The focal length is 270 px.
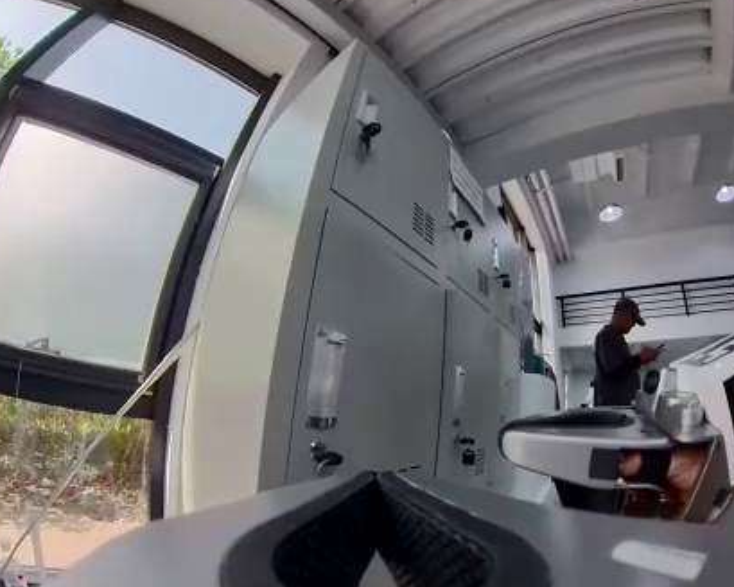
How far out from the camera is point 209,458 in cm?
30.6

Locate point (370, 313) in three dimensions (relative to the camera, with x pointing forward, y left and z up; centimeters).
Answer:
(34.9, -0.4, -2.5)

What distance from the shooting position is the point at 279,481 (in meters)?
0.211

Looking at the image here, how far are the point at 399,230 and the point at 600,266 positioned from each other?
7.401 metres

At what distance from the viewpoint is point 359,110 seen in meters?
0.429

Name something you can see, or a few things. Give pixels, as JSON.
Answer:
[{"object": "person", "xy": [627, 358]}]

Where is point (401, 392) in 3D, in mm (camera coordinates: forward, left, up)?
(362, -48, -139)

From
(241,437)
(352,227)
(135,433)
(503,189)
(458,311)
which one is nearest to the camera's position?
(241,437)

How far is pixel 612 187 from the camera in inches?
181.33

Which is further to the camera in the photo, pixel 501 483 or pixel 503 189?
pixel 503 189

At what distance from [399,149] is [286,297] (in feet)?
1.253

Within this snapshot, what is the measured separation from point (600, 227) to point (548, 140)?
6.275m

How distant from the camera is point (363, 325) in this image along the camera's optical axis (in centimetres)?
33.5

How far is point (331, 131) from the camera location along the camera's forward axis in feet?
1.203

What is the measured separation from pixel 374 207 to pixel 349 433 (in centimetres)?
31.3

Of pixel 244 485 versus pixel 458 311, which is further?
pixel 458 311

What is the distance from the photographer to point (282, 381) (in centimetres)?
24.3

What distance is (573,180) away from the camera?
15.926 ft
